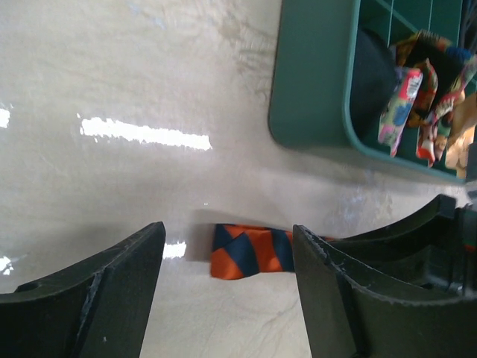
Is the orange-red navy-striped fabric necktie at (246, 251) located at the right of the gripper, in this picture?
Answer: yes
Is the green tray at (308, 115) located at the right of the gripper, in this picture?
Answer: yes
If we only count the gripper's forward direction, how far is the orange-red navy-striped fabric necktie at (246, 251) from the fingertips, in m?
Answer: 0.018
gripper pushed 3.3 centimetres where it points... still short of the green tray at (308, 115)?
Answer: yes
